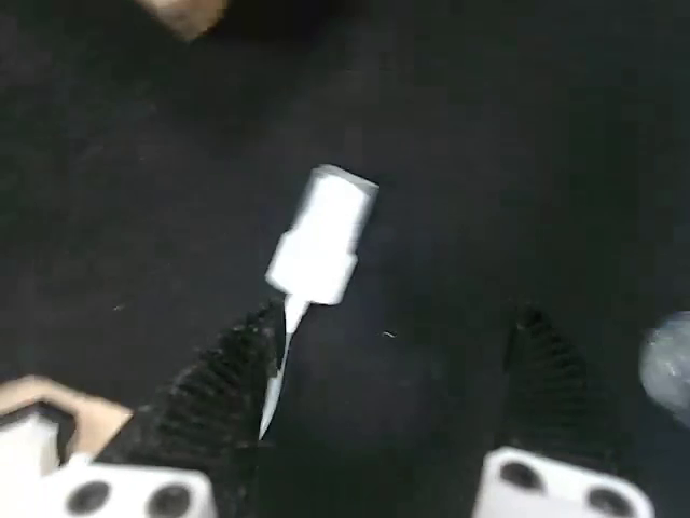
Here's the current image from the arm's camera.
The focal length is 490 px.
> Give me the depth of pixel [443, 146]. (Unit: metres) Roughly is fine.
Roughly 0.18 metres
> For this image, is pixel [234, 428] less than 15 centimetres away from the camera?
Yes
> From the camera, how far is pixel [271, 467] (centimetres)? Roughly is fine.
Roughly 20 centimetres
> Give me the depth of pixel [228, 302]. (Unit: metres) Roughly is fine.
Roughly 0.18 metres
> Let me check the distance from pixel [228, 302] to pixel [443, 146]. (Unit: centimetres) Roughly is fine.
Roughly 10 centimetres
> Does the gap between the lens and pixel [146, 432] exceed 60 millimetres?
Yes
